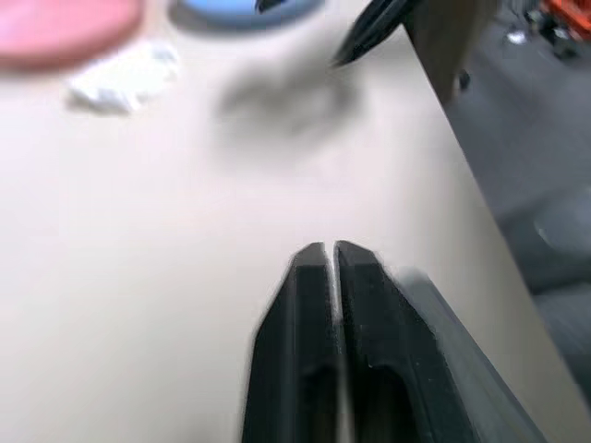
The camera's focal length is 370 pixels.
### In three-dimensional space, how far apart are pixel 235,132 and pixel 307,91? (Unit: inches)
2.8 in.

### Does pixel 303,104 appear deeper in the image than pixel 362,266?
Yes.

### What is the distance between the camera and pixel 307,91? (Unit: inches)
11.8 in.

